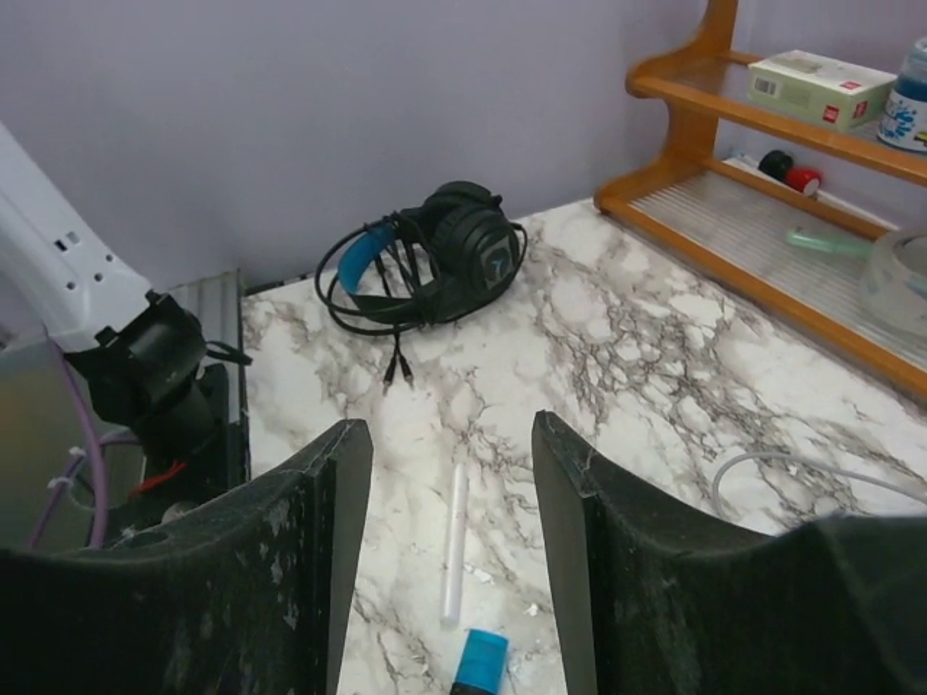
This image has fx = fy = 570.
Grasp planning: width of the black headphones? Reply in plain English. Answer: 21.5 cm or so.
From the black headphones near (474, 249), how far is the tape roll near (892, 288)? Reply in plain English. Answer: The distance is about 37.6 cm.
Can you see whether the wooden rack or the tape roll is farther from the camera? Reply in plain English. Answer: Probably the wooden rack.
